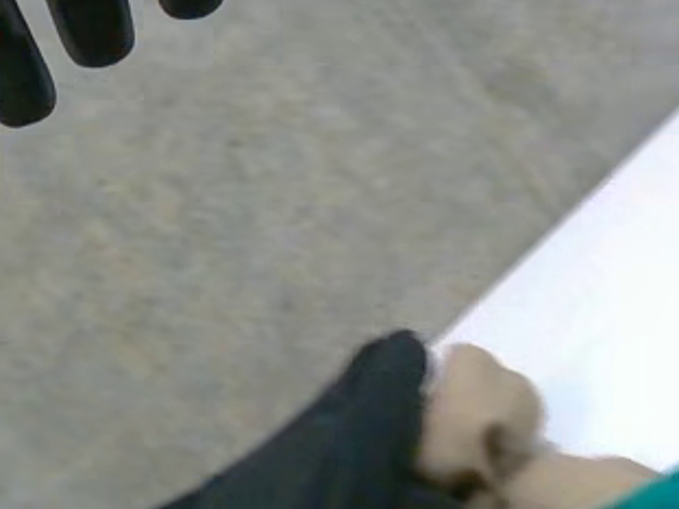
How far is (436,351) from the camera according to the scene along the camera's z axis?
63.8 centimetres

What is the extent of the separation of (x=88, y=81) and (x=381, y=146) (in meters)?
0.208

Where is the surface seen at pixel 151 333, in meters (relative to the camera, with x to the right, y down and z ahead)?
(-0.134, 0.057, 0.607)

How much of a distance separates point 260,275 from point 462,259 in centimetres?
15.6

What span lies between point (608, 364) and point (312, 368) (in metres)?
0.251

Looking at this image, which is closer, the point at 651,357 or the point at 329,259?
the point at 651,357

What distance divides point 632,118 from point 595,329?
0.835ft

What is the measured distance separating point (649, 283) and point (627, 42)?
26.1cm

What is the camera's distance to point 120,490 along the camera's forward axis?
61.3 centimetres

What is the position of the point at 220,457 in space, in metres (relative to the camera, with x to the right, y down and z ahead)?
(-0.088, 0.152, 0.627)

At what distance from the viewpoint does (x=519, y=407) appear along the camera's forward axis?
0.378 metres

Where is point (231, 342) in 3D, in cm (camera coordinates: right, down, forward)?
(-7.8, 6.5, 62.1)

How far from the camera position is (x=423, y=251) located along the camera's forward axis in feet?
2.124

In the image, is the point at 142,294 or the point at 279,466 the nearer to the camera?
the point at 279,466

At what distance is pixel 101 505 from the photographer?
611 millimetres

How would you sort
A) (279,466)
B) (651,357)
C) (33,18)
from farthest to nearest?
(33,18)
(651,357)
(279,466)

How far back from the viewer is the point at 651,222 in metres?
0.550

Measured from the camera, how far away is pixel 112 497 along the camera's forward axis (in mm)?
612

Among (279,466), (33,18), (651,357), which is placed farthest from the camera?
(33,18)

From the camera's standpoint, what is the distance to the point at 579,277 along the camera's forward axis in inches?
22.05

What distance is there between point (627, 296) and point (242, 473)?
0.253 m

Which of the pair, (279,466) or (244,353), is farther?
(244,353)

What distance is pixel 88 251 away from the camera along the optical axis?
23.30 inches
